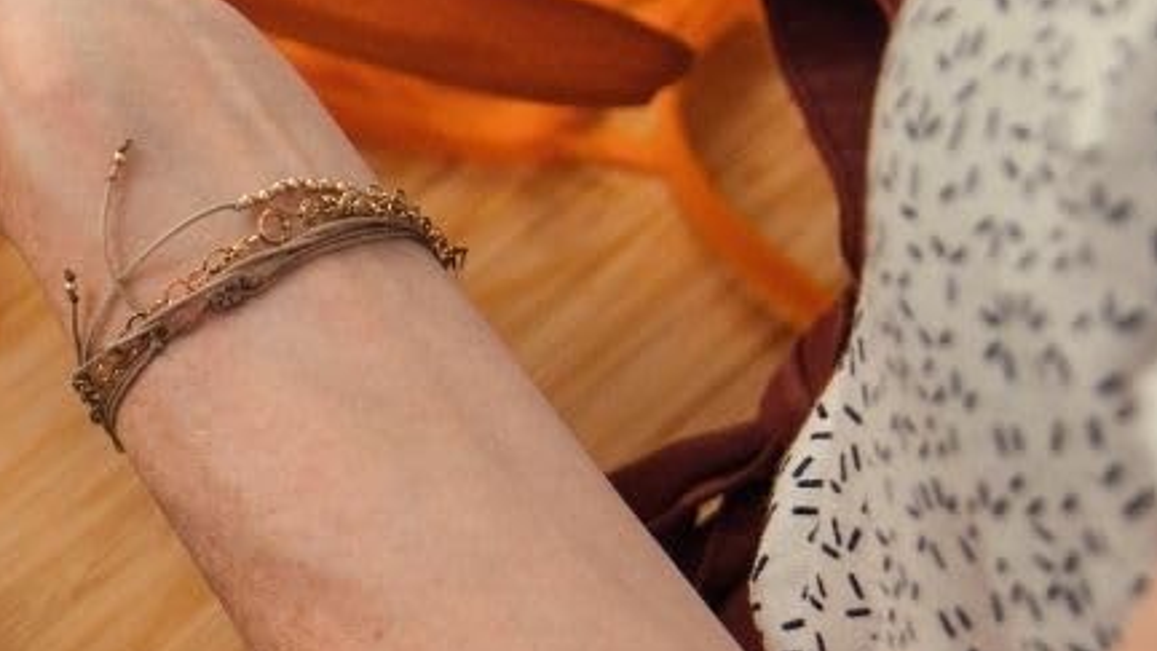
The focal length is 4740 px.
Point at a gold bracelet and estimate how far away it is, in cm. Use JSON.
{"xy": [223, 271], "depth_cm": 66.5}
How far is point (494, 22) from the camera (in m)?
0.820
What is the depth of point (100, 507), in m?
0.833
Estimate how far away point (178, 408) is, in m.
0.665
